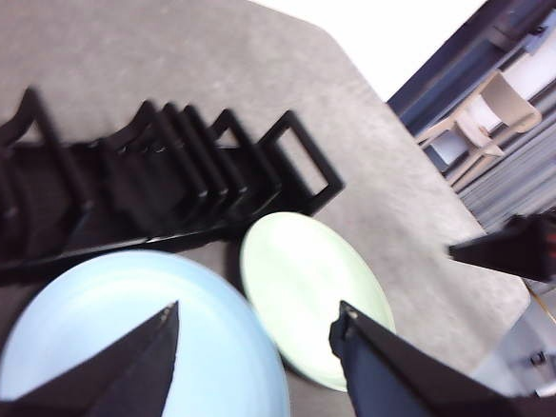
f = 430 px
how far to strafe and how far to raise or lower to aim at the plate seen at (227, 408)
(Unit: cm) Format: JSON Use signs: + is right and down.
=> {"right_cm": -2.5, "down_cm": 17.0}
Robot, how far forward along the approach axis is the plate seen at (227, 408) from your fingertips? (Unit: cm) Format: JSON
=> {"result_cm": 15.3}
